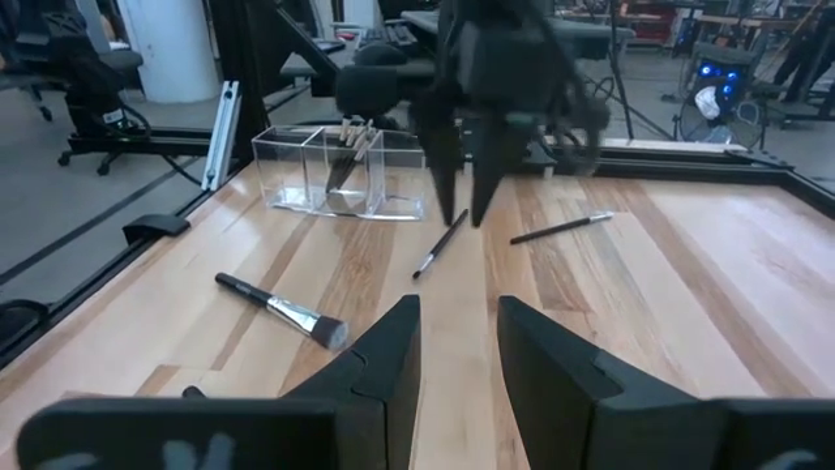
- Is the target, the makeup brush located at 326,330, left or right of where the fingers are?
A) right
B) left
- B
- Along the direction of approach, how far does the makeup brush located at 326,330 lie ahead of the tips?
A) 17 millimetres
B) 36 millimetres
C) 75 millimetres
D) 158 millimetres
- D
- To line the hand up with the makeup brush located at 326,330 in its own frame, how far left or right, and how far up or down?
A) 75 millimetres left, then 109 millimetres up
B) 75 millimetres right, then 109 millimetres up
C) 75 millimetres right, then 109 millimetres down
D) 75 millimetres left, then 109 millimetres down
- D
